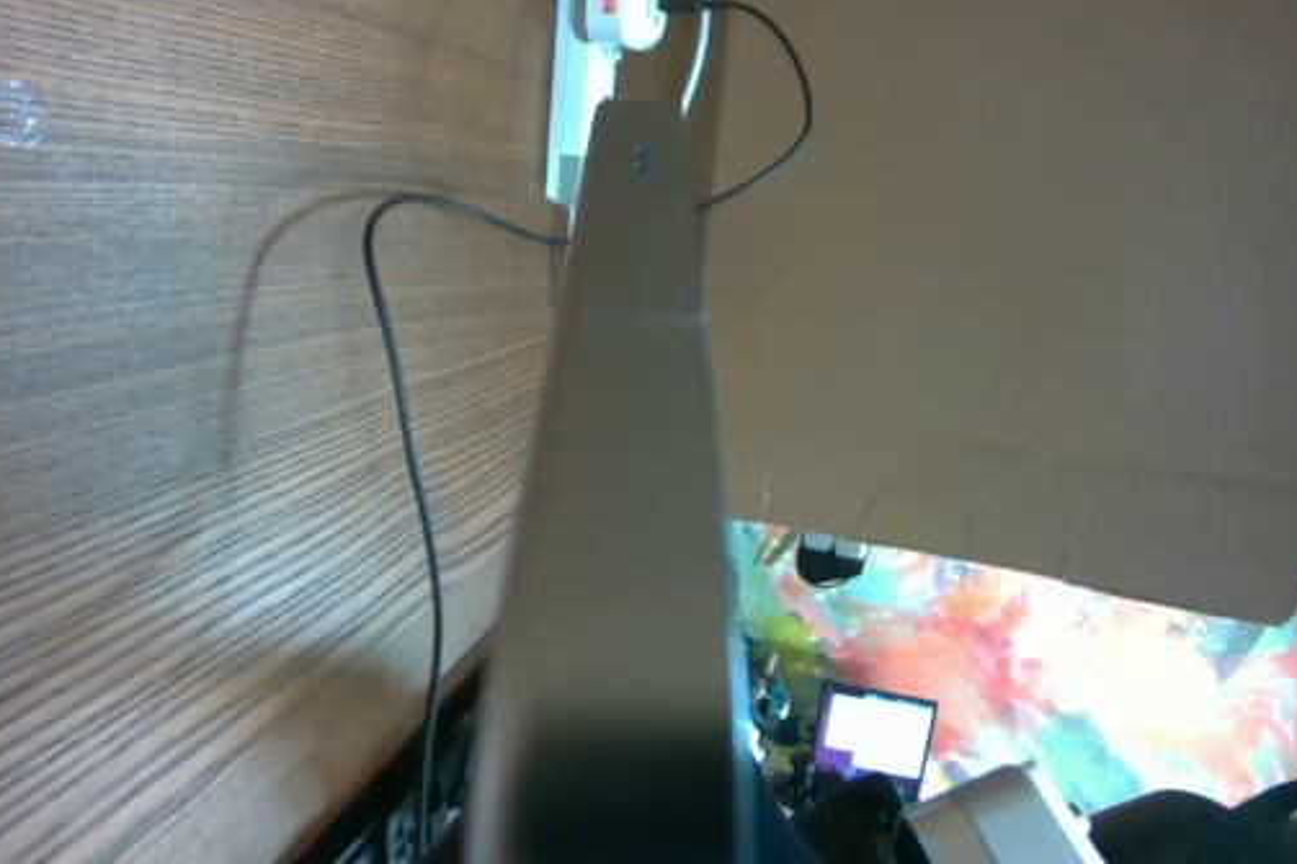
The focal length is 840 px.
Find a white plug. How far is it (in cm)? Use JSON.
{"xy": [625, 21], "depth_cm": 49.8}
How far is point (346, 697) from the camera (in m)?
0.44
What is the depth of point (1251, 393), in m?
0.81
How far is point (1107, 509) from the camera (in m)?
0.88
